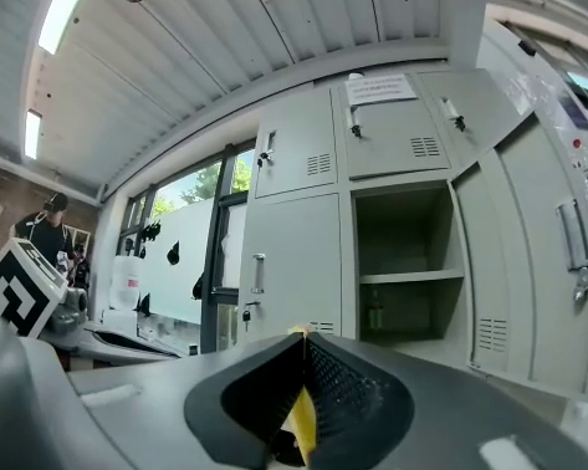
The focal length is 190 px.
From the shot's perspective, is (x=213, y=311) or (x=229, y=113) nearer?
(x=213, y=311)

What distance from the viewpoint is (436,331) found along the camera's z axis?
501 millimetres

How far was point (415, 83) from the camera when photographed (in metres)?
0.443

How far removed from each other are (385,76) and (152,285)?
9.019 feet

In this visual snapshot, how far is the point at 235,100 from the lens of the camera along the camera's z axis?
1475 mm

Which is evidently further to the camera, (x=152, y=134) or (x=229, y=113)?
(x=152, y=134)

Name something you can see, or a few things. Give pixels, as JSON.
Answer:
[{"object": "yellow packet", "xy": [301, 422]}, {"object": "person", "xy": [45, 220]}]

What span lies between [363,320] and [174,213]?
230.4 cm

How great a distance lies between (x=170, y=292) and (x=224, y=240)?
907 millimetres

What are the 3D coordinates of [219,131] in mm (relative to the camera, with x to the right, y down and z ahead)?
(-743, -1023, 1684)

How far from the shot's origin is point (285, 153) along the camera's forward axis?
0.574 metres

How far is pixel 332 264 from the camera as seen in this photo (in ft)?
1.383

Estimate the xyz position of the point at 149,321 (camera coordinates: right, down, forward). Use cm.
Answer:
(-176.2, 101.6, 185.6)

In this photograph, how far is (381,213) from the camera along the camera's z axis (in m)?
0.632

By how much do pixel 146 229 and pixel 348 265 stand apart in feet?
9.623

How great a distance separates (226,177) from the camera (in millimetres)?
1751

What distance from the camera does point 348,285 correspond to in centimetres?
39.3
